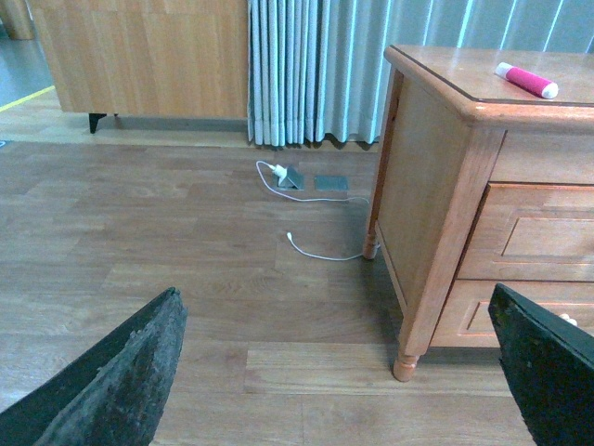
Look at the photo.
forward end effector travel left to the pink marker at (535, 84): 35 cm.
the pink marker at (535, 84) left-right relation to gripper: Right.
